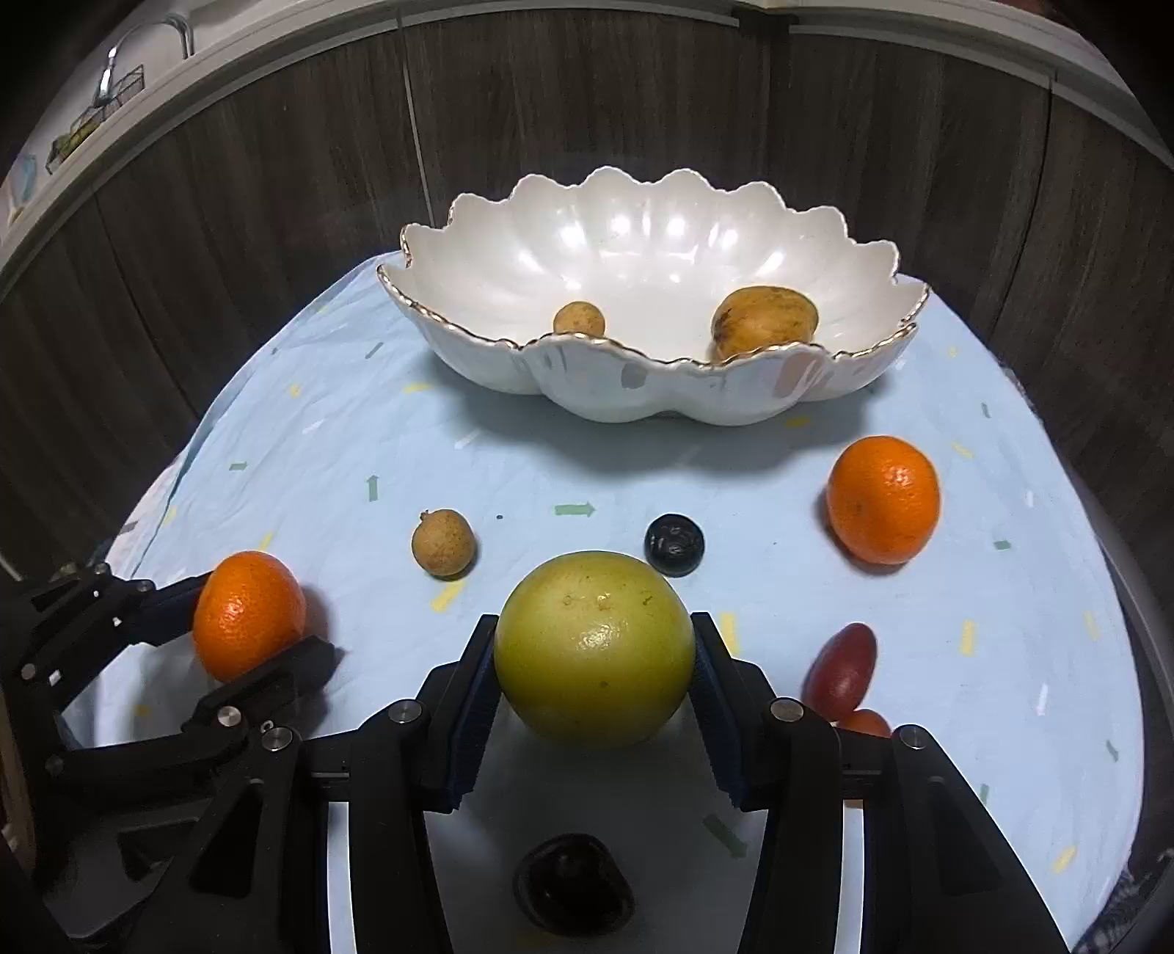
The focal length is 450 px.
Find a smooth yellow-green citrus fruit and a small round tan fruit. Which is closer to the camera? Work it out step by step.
Smooth yellow-green citrus fruit: pixel (593, 647), depth ≈ 8.3 cm
Small round tan fruit: pixel (442, 541), depth ≈ 14.3 cm
Compare the depths: 8.3 < 14.3
Answer: smooth yellow-green citrus fruit
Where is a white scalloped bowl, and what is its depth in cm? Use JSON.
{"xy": [654, 253], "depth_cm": 29.4}
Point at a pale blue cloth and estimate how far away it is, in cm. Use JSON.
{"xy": [344, 402], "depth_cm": 21.9}
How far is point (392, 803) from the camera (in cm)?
5.3
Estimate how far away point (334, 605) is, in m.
0.145
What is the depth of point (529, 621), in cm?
9.0
